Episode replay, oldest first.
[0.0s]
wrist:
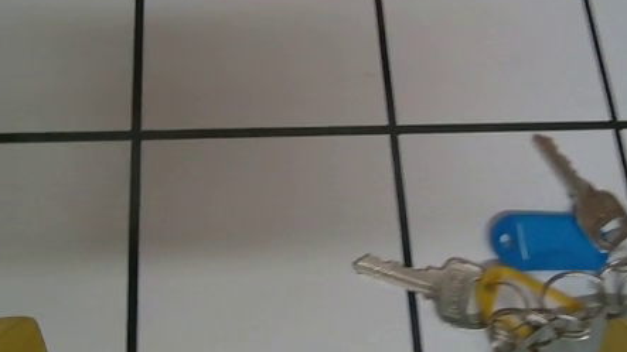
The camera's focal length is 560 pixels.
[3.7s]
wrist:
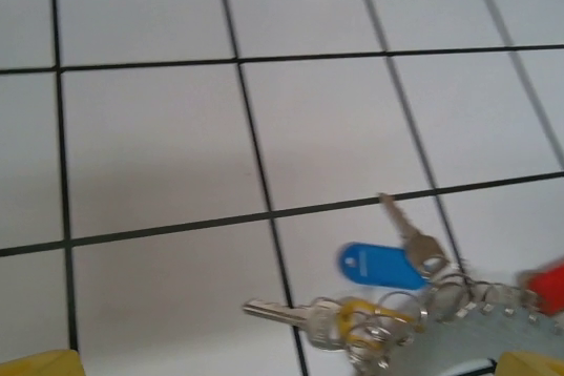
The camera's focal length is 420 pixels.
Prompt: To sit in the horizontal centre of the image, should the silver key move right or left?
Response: left

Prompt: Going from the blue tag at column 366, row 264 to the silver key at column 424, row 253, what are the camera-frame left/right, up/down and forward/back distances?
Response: 3.4 centimetres to the right, 0.5 centimetres up and 1.0 centimetres forward

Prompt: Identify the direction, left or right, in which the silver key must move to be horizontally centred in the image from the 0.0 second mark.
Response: left

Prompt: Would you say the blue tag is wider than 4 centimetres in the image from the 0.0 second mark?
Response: no

